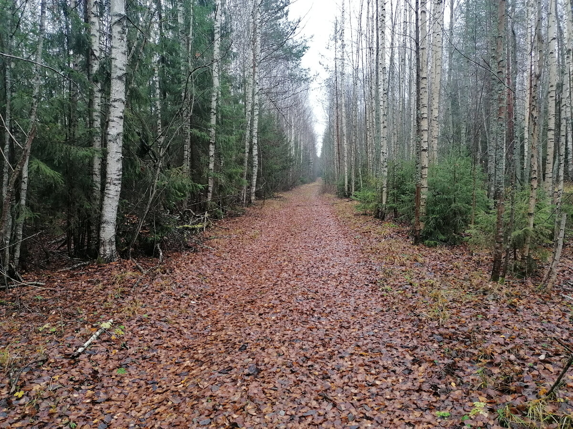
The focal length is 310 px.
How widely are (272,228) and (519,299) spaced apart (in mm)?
9247

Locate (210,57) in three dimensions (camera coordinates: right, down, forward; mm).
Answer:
(-3235, -6704, 13047)

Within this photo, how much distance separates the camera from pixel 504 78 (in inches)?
204

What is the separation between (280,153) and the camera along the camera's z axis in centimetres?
2458

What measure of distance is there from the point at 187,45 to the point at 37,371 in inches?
439

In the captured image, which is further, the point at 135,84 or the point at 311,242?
the point at 311,242

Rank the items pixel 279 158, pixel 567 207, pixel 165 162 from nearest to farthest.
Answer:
pixel 567 207, pixel 165 162, pixel 279 158

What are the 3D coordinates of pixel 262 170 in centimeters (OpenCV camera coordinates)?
(-171, -316, 2211)

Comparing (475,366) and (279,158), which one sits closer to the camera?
(475,366)

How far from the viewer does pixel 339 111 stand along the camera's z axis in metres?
29.9

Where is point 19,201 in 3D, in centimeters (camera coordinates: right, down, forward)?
(-521, -26, 597)

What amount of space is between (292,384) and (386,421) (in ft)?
3.68

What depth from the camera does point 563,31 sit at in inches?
711

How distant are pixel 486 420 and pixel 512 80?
1618 centimetres

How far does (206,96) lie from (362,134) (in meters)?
23.4

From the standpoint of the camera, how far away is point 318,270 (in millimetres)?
7766

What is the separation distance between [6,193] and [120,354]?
3.52 meters

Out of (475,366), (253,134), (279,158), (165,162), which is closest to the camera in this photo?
(475,366)

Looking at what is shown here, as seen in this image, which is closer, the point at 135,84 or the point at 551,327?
the point at 551,327

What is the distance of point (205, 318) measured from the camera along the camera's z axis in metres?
5.59

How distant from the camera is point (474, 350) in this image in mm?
3926

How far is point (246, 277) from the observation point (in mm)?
7566

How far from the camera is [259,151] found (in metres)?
21.7
